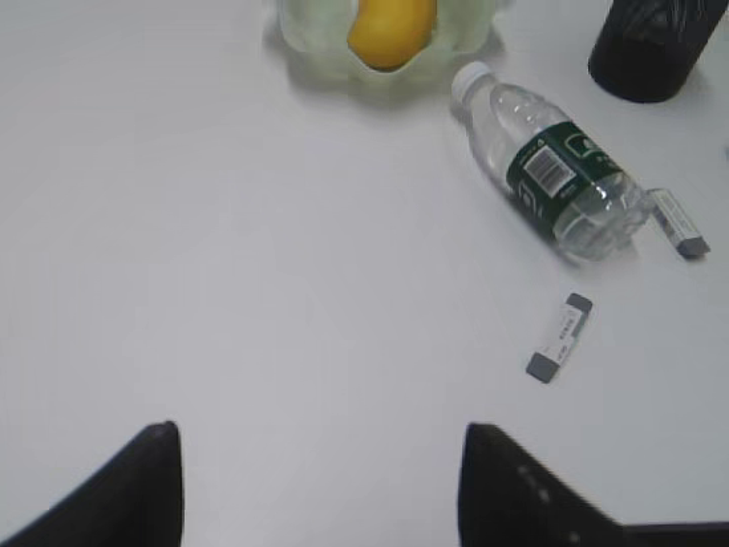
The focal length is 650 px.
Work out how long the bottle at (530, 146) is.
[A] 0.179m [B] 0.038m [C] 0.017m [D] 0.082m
[A] 0.179m
